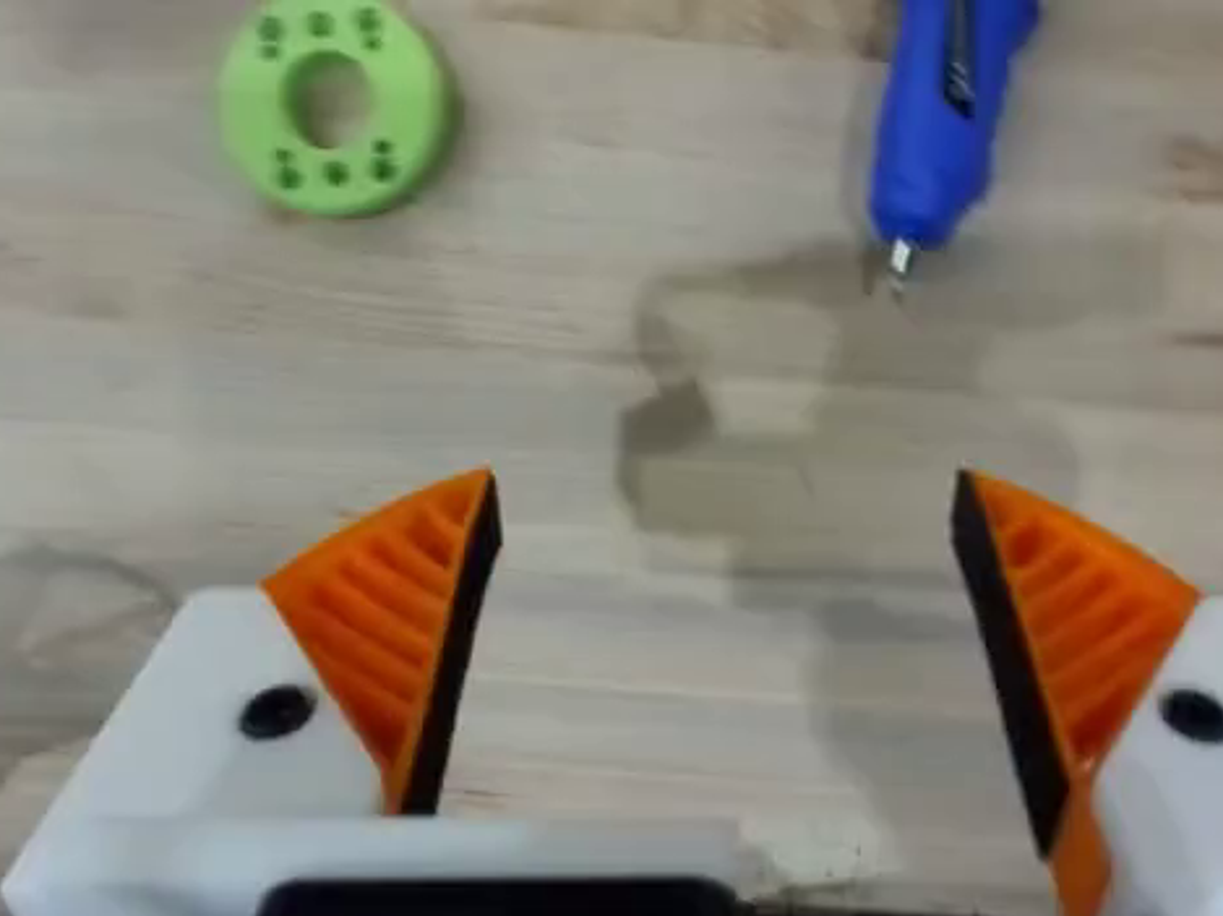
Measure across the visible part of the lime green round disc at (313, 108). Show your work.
Real span: about 9.3 cm
Opposite edges: (220, 108), (457, 108)
Span in the image = 457 - 220 = 237 px
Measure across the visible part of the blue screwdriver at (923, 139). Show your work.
Real span: about 4.4 cm
Opposite edges: (879, 131), (992, 153)
Span in the image = sqrt((992 - 879)^2 + (153 - 131)^2) = 115 px
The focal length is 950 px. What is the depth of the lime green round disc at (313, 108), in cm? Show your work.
Depth = focal length * real span / span in the image = 950 * 9.3 / 237 = 37.3 cm
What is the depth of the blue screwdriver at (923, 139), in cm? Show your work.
Depth = focal length * real span / span in the image = 950 * 4.4 / 115 = 36.3 cm
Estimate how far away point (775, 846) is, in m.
0.441
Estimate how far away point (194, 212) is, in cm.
40.3
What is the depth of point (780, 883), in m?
0.443
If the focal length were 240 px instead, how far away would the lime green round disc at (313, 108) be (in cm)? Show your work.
Depth = focal length * real span / span in the image = 240 * 9.3 / 237 = 9.4 cm
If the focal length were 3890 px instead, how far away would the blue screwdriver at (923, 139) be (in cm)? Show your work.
Depth = focal length * real span / span in the image = 3890 * 4.4 / 115 = 148.8 cm
